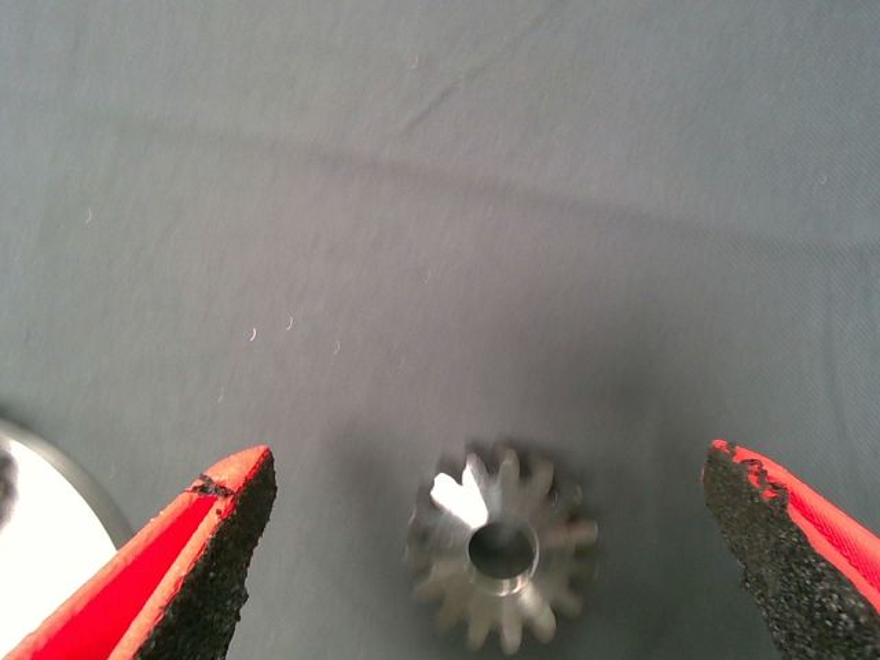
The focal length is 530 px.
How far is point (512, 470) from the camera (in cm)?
12.8
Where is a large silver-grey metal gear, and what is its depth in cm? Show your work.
Position in the image: (499, 543)
Endpoints: (409, 538), (591, 560)
Apparent size = sqrt((591 - 409)**2 + (560 - 538)**2) = 183 px
Real size ~ 4.3 cm
Depth = focal length * real size / apparent size = 530 * 4.3 / 183 = 12.5 cm
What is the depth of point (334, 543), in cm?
14.1
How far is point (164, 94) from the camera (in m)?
0.144
